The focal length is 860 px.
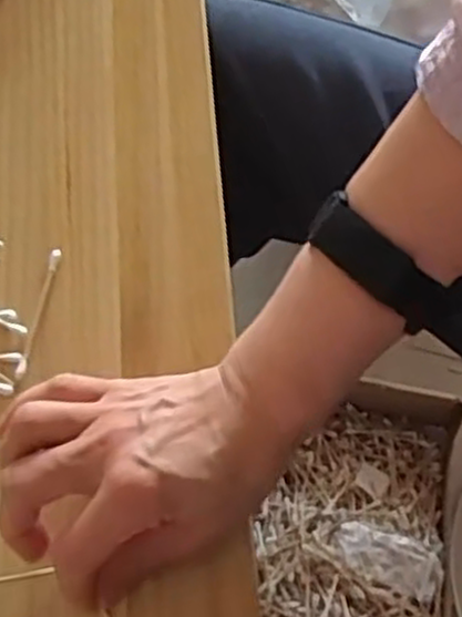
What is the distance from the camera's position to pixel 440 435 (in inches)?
36.08

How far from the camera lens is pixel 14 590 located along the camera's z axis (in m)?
0.409

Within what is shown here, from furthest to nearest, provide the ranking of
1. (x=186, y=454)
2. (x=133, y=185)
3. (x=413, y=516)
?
(x=413, y=516)
(x=133, y=185)
(x=186, y=454)

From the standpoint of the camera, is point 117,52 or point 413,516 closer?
point 117,52

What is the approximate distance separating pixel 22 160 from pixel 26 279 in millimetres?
79

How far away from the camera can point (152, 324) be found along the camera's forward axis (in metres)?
0.466

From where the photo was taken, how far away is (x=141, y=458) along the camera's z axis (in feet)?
1.212

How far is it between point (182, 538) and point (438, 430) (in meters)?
0.583

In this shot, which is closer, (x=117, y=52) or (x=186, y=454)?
(x=186, y=454)

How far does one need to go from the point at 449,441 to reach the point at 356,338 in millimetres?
586

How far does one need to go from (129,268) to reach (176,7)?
20.2 centimetres

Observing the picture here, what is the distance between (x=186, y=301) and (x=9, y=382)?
0.101 m

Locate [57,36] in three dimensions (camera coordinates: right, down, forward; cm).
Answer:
(-11.1, -17.4, 53.5)

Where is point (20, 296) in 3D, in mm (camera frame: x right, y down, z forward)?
(-113, -7, 465)

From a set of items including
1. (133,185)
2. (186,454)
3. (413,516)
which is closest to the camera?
(186,454)

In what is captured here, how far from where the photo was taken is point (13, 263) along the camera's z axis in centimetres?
47.0

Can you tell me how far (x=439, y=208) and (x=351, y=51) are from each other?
0.656ft

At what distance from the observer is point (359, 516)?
2.821 feet

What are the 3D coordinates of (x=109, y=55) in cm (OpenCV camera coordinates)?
(-7.7, -15.8, 52.7)

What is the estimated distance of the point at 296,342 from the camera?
1.238 feet

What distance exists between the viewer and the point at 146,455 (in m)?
0.370

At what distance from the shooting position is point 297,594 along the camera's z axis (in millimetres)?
828
